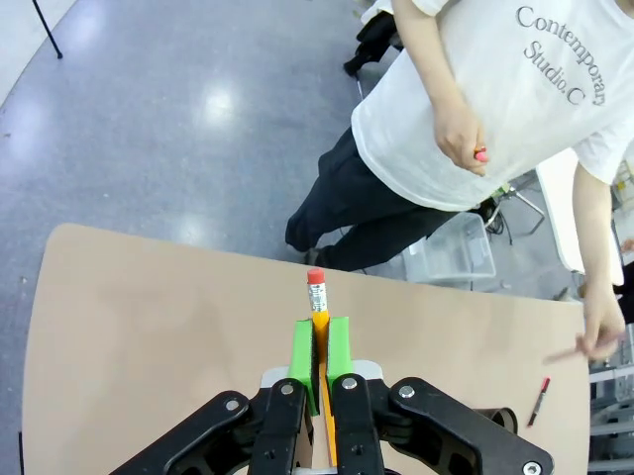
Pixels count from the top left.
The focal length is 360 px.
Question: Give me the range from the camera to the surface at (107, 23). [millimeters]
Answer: 1520 mm

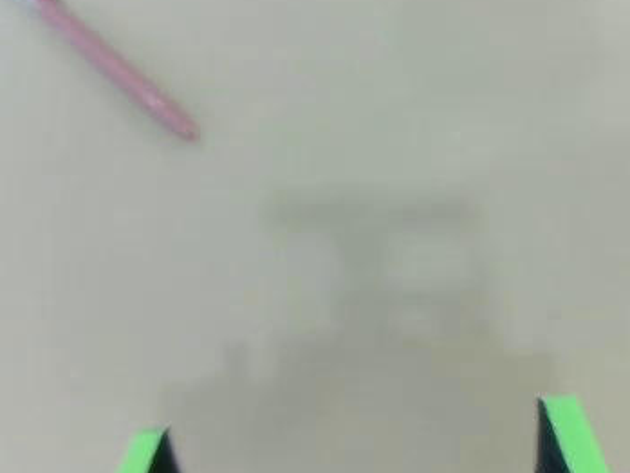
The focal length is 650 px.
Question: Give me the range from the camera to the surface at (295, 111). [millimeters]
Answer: 265 mm

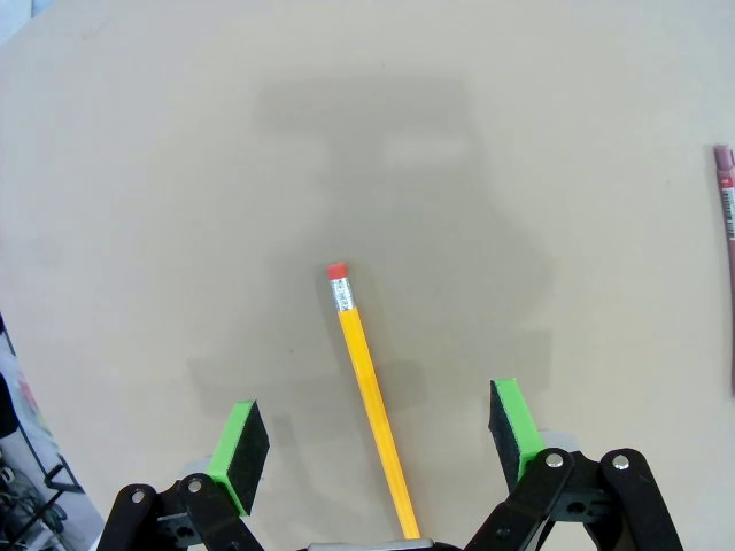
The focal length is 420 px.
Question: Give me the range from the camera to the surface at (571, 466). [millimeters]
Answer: 91 mm

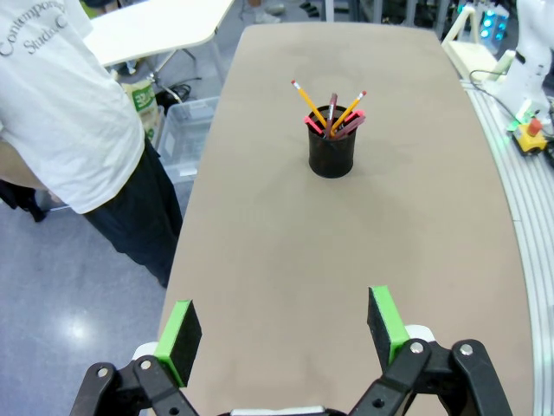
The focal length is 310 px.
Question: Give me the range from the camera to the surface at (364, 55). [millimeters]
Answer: 738 mm

